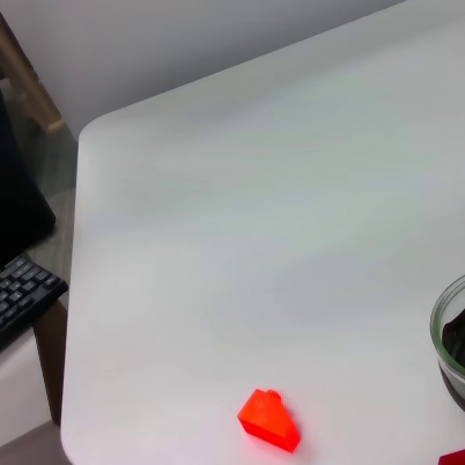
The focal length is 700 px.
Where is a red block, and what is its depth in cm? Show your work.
Pixel: (265, 418)
Edges: (246, 404), (296, 429)
Size in the image = √((296 - 246)² + (429 - 404)²) = 56 px
True size ≈ 3.0 cm
Depth = focal length · true size / size in the image = 700 · 3.0 / 56 = 37.5 cm
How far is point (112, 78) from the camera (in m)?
0.731
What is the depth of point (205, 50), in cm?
72.9
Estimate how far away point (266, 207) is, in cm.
51.4
